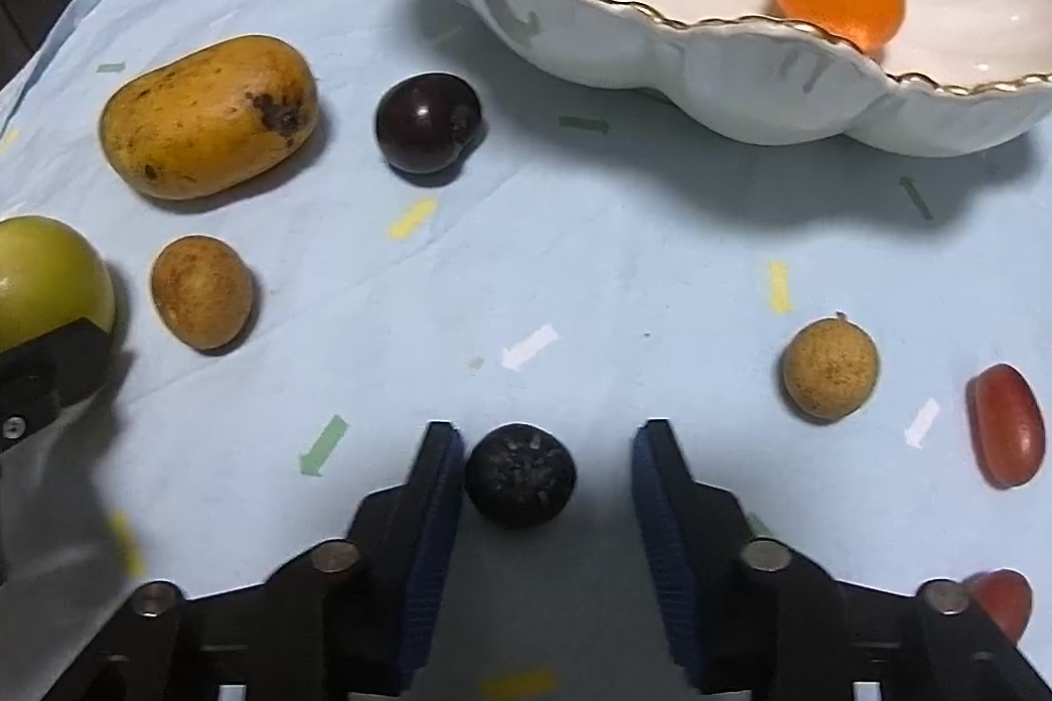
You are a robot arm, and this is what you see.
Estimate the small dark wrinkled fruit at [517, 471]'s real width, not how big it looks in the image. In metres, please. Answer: About 0.021 m
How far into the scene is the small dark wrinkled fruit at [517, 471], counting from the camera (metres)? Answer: About 0.112 m
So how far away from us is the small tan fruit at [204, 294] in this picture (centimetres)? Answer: About 12.5 cm
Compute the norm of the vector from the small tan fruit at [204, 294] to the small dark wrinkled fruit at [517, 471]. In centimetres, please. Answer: About 8.0 cm
